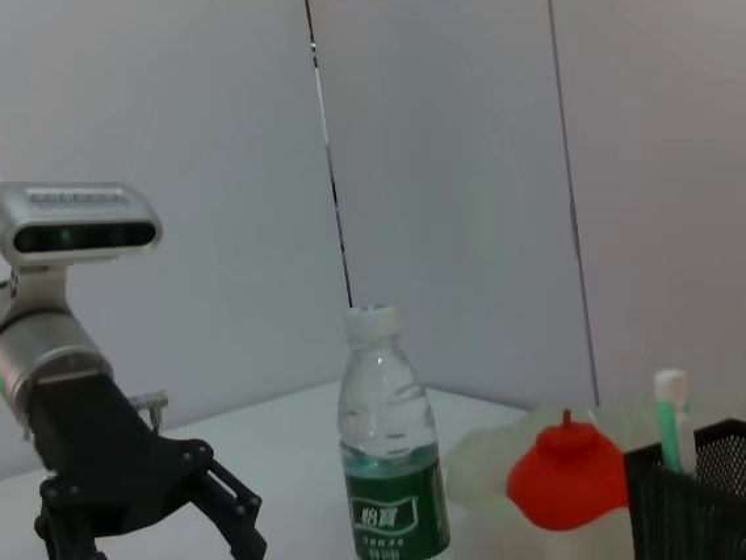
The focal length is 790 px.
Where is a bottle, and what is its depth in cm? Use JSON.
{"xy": [393, 456], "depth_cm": 46.6}
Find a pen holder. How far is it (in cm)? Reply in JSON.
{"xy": [723, 496], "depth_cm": 32.3}
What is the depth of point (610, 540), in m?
0.431
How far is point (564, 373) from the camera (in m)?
0.789
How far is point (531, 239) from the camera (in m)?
0.798
